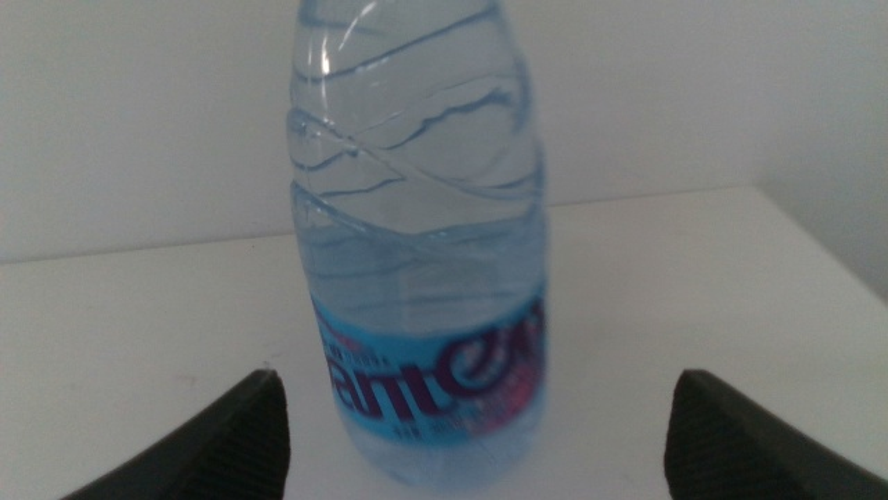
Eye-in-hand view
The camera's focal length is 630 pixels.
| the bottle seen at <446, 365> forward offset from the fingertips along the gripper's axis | 2.7 cm |
